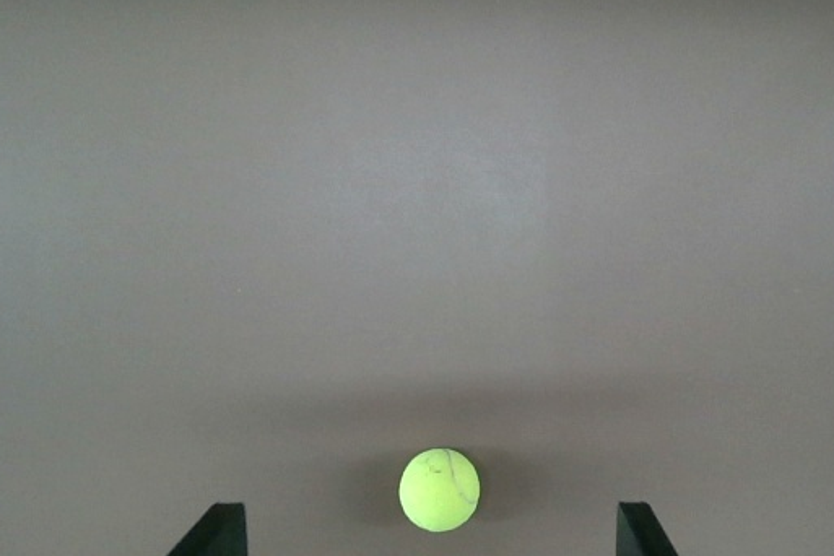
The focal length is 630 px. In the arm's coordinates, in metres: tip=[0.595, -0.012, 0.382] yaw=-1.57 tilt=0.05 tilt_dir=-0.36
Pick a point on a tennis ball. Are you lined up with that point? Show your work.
Tennis ball: at (441, 480)
Spot straight below the gripper: (455, 329)
Offset right in the picture ≈ -0.012 m
Offset up in the picture ≈ -0.114 m
Picture right, in the arm's axes = (cos(yaw), sin(yaw)) = (cos(-1.57), sin(-1.57)) = (0.001, -1.000)
Picture up, in the arm's axes = (-sin(yaw), cos(yaw)) = (1.000, 0.001)
Move = offset right × picture right + offset up × picture up = -0.012 × (0.001, -1.000) + (-0.114) × (1.000, 0.001) = (-0.114, 0.012) m
Target = tip + move = (0.595, -0.012) + (-0.114, 0.012) = (0.481, 0.000) m
Length of the move = √((-0.114)² + 0.012²) = 0.115 m
Lined up (within 0.02 m)? 0.115 ≥ 0.02, so no
